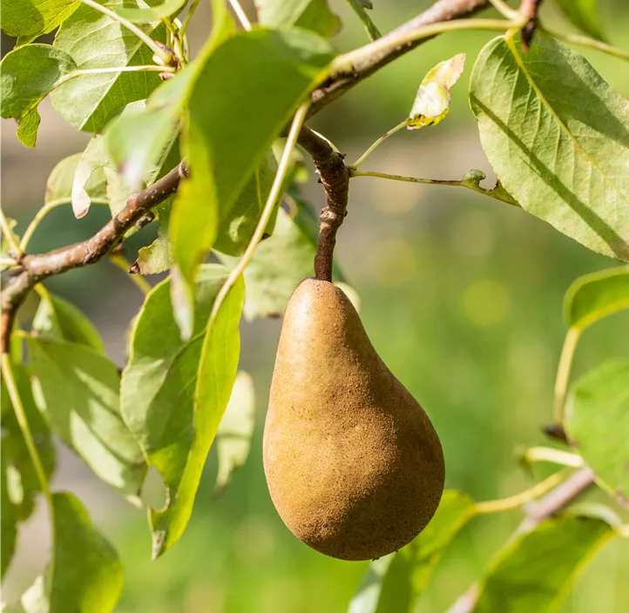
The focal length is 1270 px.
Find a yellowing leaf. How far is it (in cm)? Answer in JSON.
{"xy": [436, 93], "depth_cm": 48.7}
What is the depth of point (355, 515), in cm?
45.8
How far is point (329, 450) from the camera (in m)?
0.46
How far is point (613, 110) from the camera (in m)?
0.48
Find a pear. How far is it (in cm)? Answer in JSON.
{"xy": [344, 434], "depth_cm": 46.4}
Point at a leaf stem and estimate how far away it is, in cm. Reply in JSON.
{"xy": [266, 210], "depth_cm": 45.0}
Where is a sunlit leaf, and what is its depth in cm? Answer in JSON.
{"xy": [235, 133], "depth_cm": 37.7}
